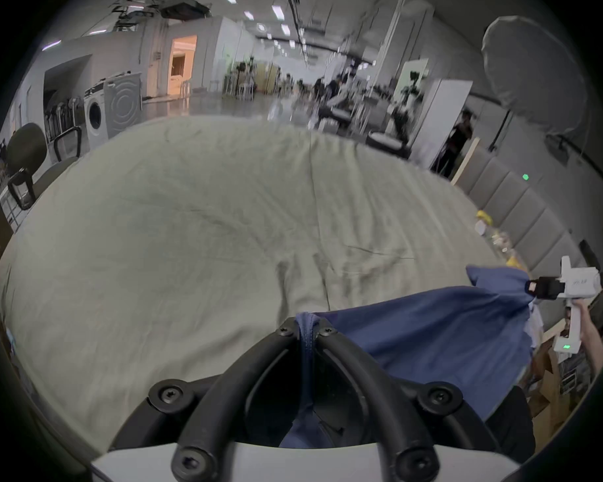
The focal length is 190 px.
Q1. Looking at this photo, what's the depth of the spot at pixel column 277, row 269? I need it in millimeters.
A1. 239 mm.

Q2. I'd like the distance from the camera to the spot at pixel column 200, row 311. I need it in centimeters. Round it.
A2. 18 cm.

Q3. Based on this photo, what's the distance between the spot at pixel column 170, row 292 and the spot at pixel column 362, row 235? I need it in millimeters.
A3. 312 mm.

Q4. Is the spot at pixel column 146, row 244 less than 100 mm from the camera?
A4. No.

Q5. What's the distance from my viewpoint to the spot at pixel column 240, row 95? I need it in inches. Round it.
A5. 158 in.

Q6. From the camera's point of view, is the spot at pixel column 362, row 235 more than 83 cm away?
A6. No.

